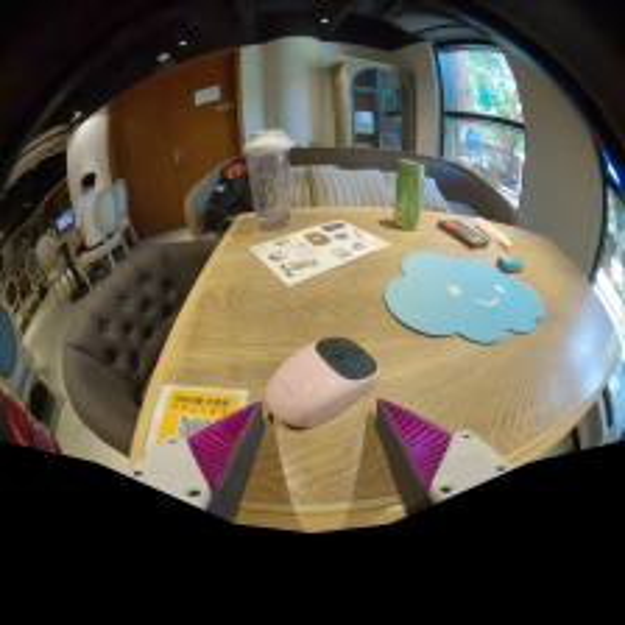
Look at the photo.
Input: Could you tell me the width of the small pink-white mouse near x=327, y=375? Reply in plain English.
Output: The span of the small pink-white mouse near x=327, y=375 from edge to edge is 6 centimeters.
